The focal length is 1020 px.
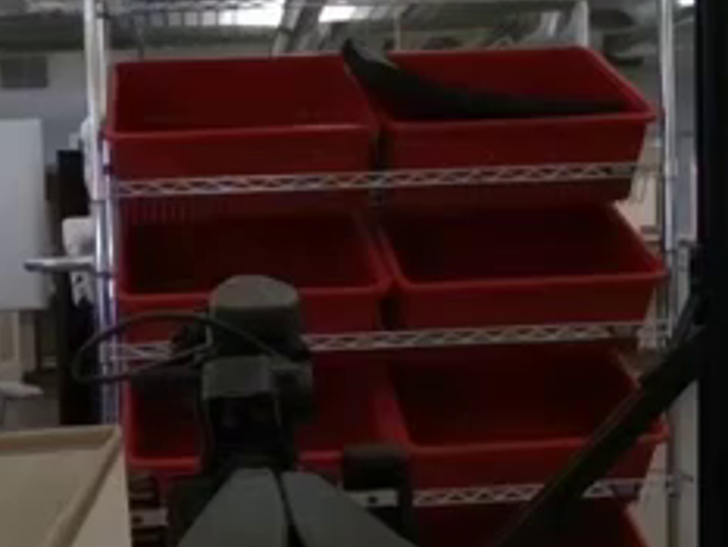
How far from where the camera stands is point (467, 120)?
89.04 inches

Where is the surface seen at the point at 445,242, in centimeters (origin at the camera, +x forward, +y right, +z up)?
(234.9, 17.2, 6.6)

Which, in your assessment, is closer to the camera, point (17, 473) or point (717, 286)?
point (17, 473)

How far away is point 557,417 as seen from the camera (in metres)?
2.334

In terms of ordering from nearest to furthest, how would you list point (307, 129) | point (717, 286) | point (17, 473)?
point (17, 473) → point (717, 286) → point (307, 129)

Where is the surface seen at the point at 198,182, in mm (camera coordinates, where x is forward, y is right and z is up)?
(2227, -370, 198)

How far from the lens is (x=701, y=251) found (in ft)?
2.564

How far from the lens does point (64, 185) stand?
491.9 centimetres

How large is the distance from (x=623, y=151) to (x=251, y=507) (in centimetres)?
226.5

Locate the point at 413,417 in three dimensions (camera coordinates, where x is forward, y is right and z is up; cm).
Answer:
(231.2, 10.5, -32.6)

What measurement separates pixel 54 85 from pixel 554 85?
3.439 metres

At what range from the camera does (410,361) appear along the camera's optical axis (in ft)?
7.566

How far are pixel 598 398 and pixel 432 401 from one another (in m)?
0.362

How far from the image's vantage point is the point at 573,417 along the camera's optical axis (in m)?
2.332

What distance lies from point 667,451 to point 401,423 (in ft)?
2.253

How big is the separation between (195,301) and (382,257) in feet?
1.383

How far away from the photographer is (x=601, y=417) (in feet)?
7.637

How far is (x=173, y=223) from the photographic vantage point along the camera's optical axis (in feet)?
7.510

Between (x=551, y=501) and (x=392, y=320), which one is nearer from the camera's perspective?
(x=551, y=501)

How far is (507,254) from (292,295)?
1.730 meters

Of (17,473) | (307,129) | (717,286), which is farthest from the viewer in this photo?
(307,129)

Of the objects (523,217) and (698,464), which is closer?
(698,464)

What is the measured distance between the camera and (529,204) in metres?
2.350
